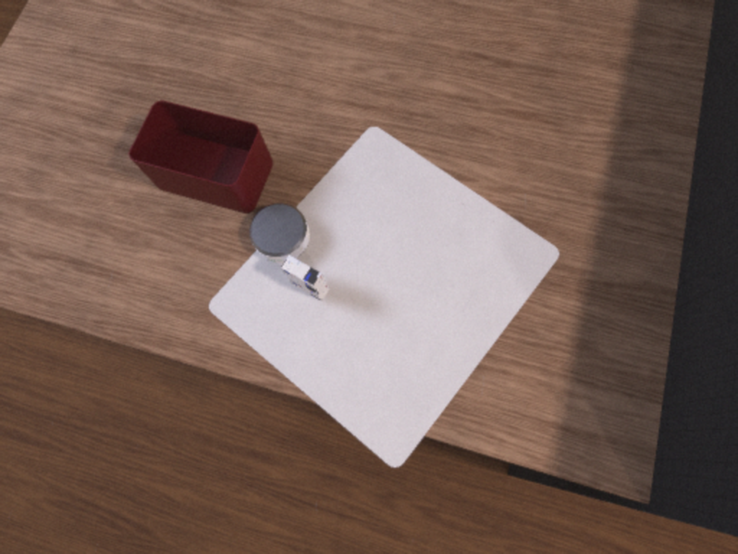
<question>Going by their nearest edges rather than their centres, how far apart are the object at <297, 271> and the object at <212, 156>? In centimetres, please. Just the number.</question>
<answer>13</answer>
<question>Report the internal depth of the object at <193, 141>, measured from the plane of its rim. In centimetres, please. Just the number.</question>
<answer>9</answer>
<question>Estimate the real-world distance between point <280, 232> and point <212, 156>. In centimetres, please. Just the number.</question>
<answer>20</answer>
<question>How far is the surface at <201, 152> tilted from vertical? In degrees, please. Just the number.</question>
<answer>90</answer>
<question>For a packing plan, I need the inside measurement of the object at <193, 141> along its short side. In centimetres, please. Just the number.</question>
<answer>10</answer>
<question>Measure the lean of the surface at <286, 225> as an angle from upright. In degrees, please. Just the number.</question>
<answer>90</answer>
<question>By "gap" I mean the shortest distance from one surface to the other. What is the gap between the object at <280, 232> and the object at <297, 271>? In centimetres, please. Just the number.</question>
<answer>2</answer>
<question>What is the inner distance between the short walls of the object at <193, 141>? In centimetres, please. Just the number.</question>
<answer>17</answer>
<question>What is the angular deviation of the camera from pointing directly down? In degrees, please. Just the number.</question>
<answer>18</answer>
